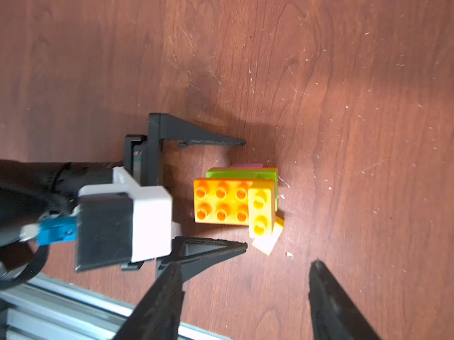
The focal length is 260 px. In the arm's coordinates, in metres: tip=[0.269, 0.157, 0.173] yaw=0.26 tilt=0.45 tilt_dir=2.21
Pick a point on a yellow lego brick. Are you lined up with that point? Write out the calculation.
Yellow lego brick: pixel (260, 201)
Spot straight below the gripper: (272, 195)
Gap right in the picture ≈ -0.009 m
Gap up in the picture ≈ -0.005 m
Picture right, in the arm's axes = (cos(yaw), sin(yaw)) = (cos(0.26), sin(0.26)) = (0.966, 0.257)
Picture up, in the arm's axes = (-sin(yaw), cos(yaw)) = (-0.257, 0.966)
Move = gap right × picture right + gap up × picture up = -0.009 × (0.966, 0.257) + (-0.005) × (-0.257, 0.966) = (-0.007, -0.007) m
Goal = tip + move = (0.269, 0.157) + (-0.007, -0.007) = (0.262, 0.150) m
Length of the move = √((-0.007)² + (-0.007)²) = 0.010 m
Lined up (within 0.02 m)? 0.010 < 0.02, so yes
